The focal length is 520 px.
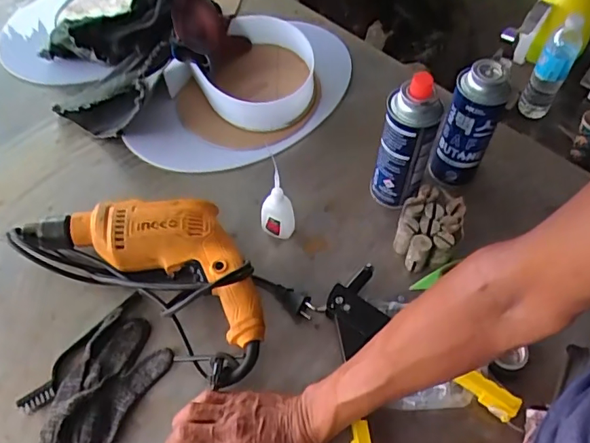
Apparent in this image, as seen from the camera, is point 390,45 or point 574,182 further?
point 390,45

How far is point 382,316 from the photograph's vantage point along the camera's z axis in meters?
0.59

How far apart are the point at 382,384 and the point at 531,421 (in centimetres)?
19.2

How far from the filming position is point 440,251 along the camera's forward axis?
0.62 m

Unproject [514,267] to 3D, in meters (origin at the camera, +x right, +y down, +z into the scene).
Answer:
(0.154, 0.032, 0.356)

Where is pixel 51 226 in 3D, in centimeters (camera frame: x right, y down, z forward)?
(-28.6, 0.6, 62.6)

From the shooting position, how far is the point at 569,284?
0.32 meters

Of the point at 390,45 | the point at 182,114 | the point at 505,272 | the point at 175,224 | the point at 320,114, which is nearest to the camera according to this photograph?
the point at 505,272

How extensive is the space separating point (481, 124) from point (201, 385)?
0.44 m

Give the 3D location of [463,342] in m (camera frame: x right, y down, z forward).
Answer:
(0.132, 0.095, 0.399)

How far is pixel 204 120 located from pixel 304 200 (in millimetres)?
269

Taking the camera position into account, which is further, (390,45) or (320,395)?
(390,45)

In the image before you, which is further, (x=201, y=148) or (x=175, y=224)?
(x=201, y=148)

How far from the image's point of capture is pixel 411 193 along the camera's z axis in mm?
691

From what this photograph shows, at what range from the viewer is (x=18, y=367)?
22.73 inches

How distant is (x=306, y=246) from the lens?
0.67 m

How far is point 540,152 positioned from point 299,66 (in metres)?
0.39

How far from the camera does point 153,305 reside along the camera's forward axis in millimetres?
615

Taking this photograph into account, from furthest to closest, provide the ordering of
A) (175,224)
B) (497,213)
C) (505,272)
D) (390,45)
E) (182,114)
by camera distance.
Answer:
(390,45) > (182,114) > (497,213) > (175,224) > (505,272)

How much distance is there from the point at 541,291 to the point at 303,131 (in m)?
0.49

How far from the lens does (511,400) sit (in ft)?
1.74

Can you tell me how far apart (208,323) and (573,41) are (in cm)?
78.9

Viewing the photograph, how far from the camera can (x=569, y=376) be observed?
1.576 feet
